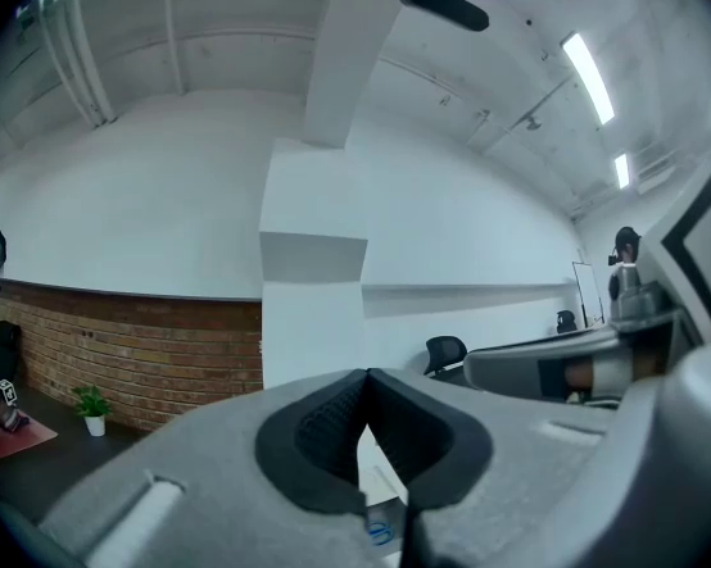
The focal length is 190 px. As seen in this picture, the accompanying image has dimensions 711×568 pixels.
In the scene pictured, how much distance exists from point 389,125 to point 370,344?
172.7 centimetres

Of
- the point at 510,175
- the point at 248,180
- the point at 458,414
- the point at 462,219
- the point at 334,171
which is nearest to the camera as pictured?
the point at 458,414

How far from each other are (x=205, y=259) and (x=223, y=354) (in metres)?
0.43

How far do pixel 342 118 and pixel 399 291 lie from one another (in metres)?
0.94

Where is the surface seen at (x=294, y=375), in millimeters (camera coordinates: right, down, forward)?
(-234, 346, 690)

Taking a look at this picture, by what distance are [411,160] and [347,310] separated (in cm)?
123.1

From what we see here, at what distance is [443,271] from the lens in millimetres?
1056

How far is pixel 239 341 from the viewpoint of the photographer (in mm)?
821

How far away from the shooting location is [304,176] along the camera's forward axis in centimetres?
74.2

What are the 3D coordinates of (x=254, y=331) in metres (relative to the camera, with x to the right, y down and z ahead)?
(-0.473, 0.223, 0.852)

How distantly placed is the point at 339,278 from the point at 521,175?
3128 mm

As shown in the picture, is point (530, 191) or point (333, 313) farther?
point (530, 191)

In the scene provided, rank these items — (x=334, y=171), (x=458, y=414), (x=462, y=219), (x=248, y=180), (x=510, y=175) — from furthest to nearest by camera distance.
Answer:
(x=510, y=175) > (x=462, y=219) > (x=248, y=180) > (x=334, y=171) > (x=458, y=414)

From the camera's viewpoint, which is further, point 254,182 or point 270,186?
point 254,182

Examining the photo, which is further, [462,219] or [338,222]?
[462,219]

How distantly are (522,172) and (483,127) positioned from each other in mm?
1150

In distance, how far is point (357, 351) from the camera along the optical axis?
30.67 inches

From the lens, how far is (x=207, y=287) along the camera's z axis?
0.71 m

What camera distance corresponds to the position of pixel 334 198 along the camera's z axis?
29.68 inches

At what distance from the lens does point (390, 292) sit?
3.583 ft

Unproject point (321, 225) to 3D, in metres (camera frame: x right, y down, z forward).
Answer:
(-0.128, -0.220, 0.703)

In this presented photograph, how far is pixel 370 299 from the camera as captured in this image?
1.05 metres

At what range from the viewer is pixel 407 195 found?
1.15 m
